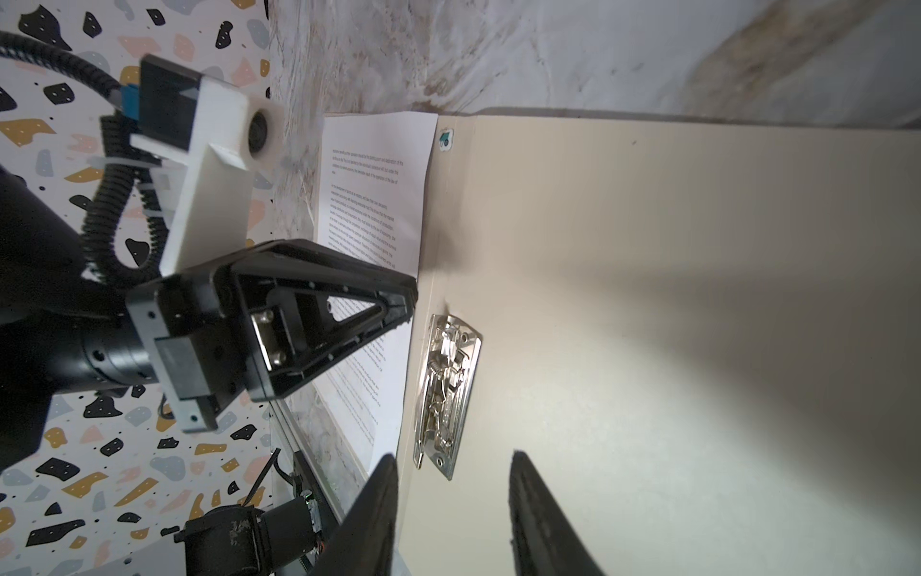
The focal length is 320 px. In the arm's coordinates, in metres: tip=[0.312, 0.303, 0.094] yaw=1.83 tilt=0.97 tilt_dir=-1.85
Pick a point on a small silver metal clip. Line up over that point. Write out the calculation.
Small silver metal clip: at (455, 341)
Going straight down, the gripper lands at: (578, 407)
Offset right in the image ≈ -0.079 m
Offset up in the image ≈ 0.016 m
Image right, in the arm's axes = (cos(yaw), sin(yaw)) = (cos(1.83), sin(1.83)) = (-0.256, 0.967)
Image up, in the arm's axes = (-sin(yaw), cos(yaw)) = (-0.967, -0.256)
Move = offset right × image right + offset up × image up = -0.079 × (-0.256, 0.967) + 0.016 × (-0.967, -0.256) = (0.005, -0.080) m
Goal = tip + move = (0.312, 0.303) + (0.005, -0.080) = (0.317, 0.223) m
Length of the move = √(0.005² + (-0.080)²) = 0.080 m
Lined up before the move (within 0.02 m)? 0.080 ≥ 0.02, so no
